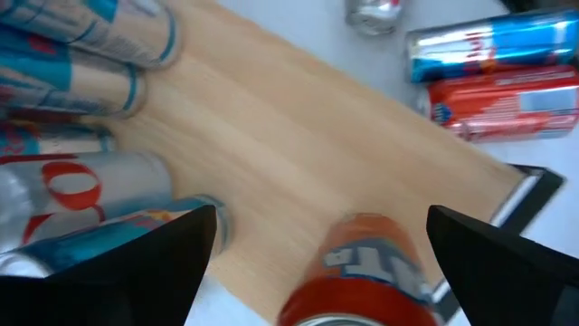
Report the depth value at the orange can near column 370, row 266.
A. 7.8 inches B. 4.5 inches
B
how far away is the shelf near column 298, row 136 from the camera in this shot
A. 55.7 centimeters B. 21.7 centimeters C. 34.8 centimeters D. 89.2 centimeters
B
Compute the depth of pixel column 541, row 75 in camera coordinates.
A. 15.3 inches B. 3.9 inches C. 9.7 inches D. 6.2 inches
C
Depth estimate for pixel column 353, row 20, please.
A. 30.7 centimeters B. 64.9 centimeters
A
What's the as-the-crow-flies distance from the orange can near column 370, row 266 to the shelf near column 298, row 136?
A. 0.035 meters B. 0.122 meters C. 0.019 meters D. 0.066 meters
B
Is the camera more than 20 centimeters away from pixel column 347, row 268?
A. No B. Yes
A
